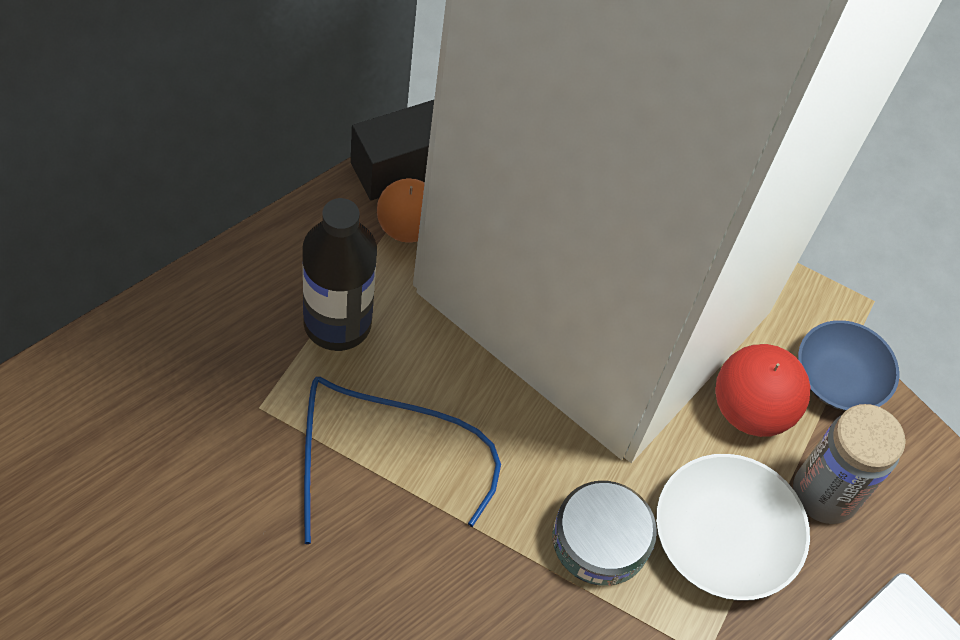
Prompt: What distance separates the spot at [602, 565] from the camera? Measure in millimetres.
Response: 1173

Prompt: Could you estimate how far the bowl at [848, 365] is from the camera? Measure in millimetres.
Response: 1331

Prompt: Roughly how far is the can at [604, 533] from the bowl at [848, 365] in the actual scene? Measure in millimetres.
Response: 312

